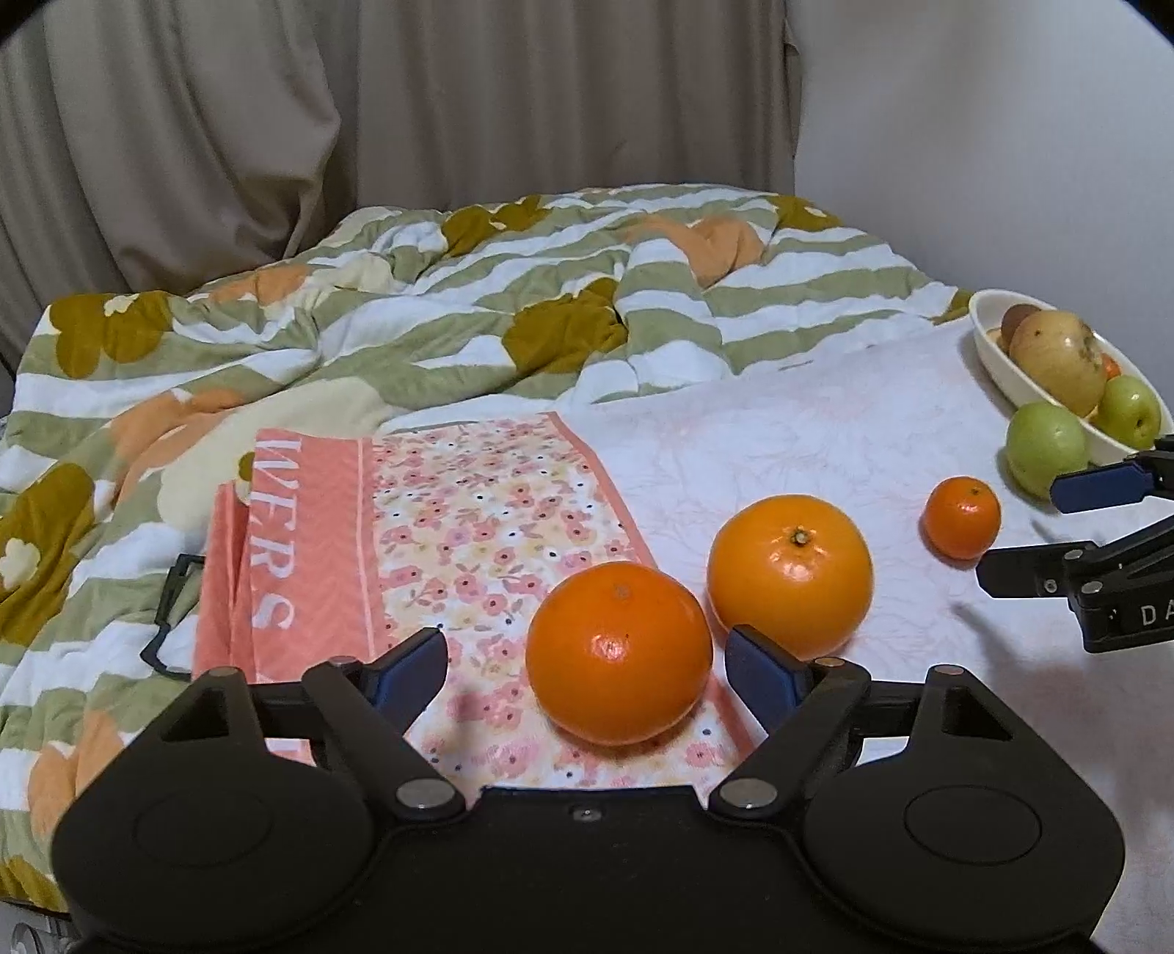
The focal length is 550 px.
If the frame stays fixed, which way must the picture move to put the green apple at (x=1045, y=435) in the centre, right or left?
left
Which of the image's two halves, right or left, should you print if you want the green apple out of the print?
left
